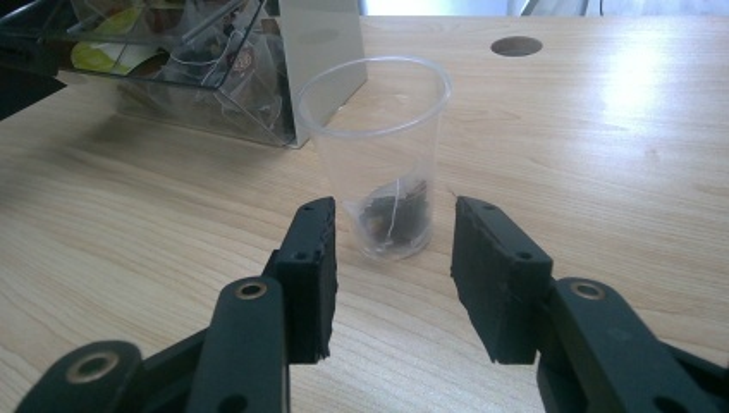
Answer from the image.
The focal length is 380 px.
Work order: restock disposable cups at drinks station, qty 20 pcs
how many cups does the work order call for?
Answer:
20 pcs
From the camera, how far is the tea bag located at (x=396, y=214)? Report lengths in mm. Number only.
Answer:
185
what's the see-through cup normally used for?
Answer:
It's normally used for holding drinks.
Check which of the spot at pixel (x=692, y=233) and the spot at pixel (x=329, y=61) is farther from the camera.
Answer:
spot at pixel (x=329, y=61)
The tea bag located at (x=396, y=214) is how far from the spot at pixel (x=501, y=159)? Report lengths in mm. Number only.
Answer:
116
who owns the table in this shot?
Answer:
Can't tell from the photo.
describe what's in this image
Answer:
A black two-jaw gripper is positioned in front of a clear plastic cup with a tea bag in it on a light wood table, with a clear-sided container of small packets at the upper left.
